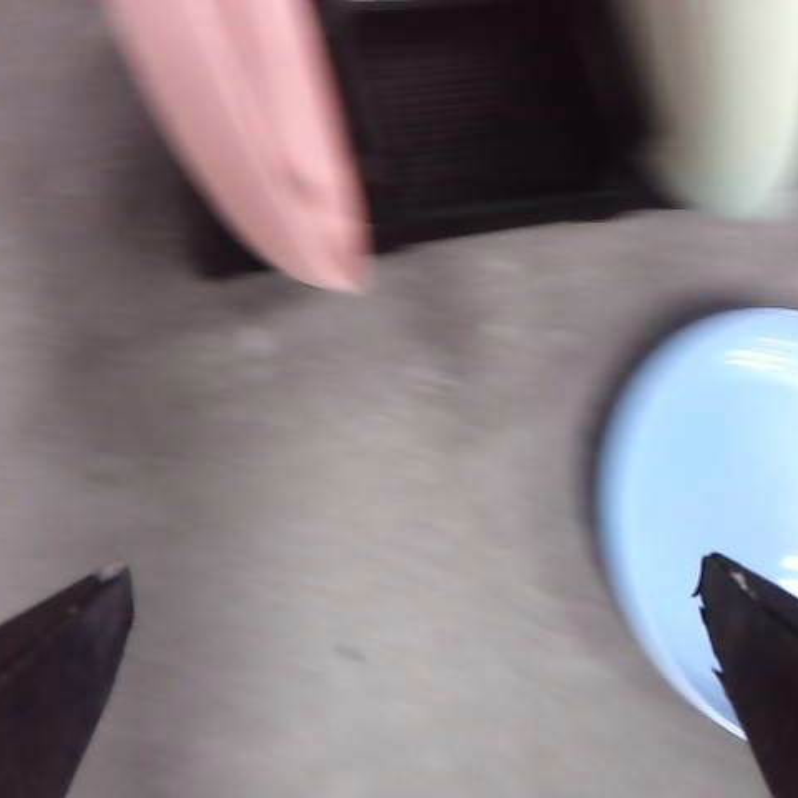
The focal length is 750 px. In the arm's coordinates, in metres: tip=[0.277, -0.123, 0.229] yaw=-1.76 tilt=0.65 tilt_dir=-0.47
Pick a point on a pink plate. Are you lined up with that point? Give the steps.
Pink plate: pixel (243, 125)
Where the gripper would land, going straight down: (320, 597)
Offset right in the picture ~ -0.036 m
Offset up in the picture ~ 0.114 m
Picture right, in the arm's axes = (cos(yaw), sin(yaw)) = (cos(-1.76), sin(-1.76)) = (-0.188, -0.982)
Picture up, in the arm's axes = (-sin(yaw), cos(yaw)) = (0.982, -0.188)
Move = offset right * picture right + offset up * picture up = -0.036 * (-0.188, -0.982) + 0.114 * (0.982, -0.188) = (0.119, 0.014) m
Target = tip + move = (0.277, -0.123) + (0.119, 0.014) = (0.396, -0.109) m
Distance to move = sqrt(0.119**2 + 0.014**2) = 0.120 m
Lined up (within 0.02 m)? 0.120 >= 0.02, so no
